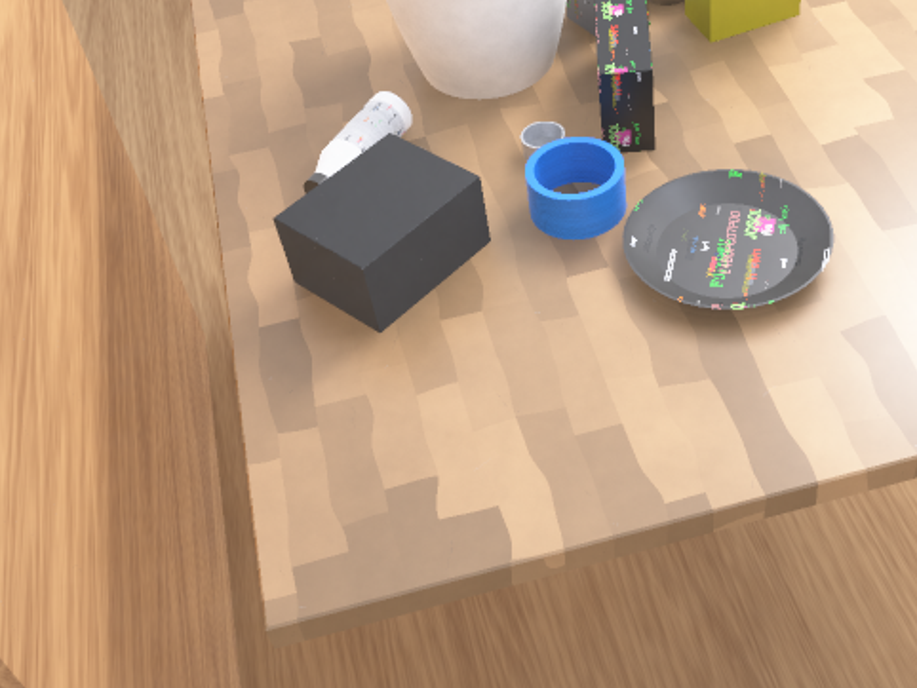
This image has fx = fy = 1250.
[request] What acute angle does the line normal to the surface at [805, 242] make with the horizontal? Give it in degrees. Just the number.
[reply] 62
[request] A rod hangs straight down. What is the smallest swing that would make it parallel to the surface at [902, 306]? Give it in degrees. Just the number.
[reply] 90
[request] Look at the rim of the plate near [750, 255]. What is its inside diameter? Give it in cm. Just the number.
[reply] 18.2
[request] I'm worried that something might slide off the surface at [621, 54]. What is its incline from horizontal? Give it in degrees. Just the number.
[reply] 0
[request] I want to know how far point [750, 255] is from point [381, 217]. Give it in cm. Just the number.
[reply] 33.1
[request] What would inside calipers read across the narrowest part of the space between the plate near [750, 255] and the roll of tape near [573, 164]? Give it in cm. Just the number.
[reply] 1.4
